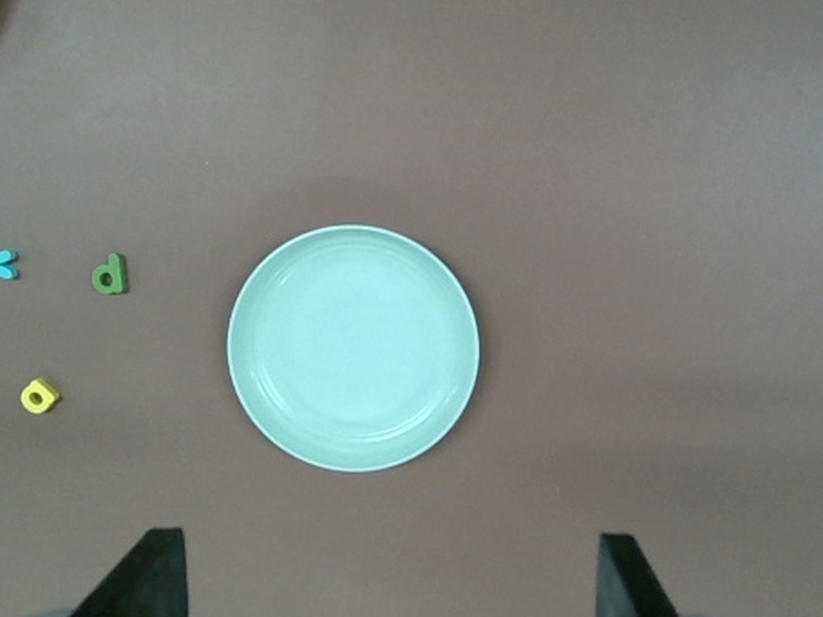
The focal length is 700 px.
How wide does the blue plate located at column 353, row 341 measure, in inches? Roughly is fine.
8
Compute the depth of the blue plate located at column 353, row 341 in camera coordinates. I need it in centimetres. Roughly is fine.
57
